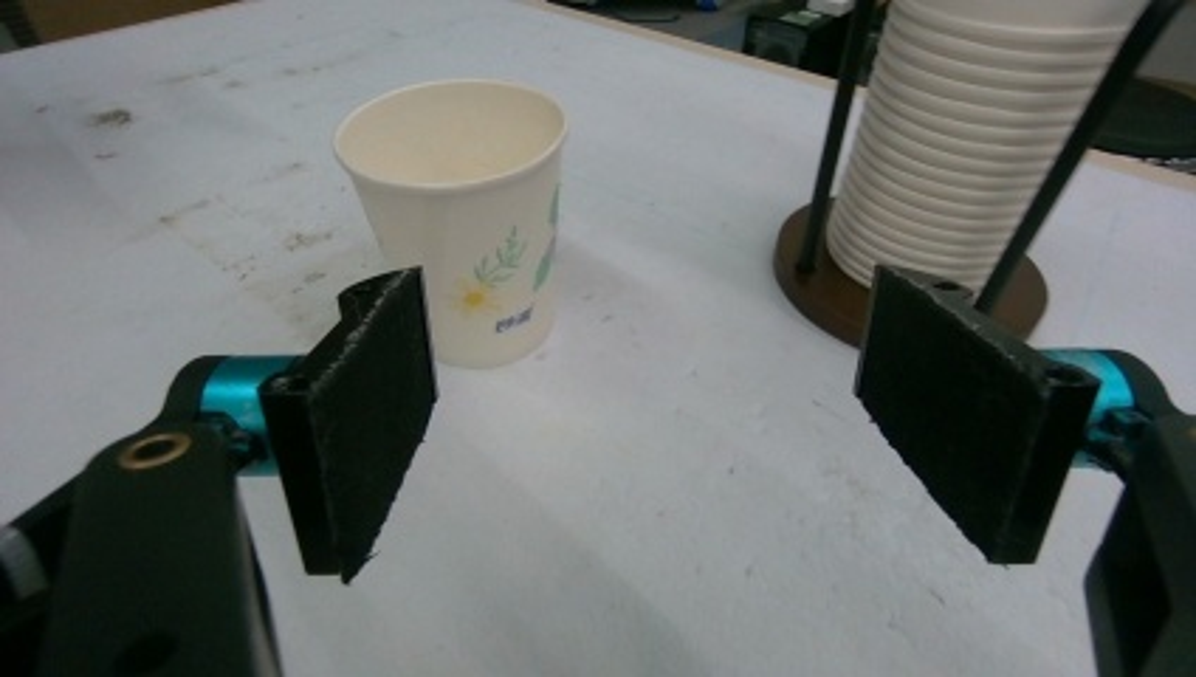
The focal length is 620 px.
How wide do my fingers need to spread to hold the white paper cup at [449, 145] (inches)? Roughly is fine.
Maybe 2 in.

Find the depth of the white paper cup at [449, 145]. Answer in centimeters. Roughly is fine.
Maybe 22 cm.

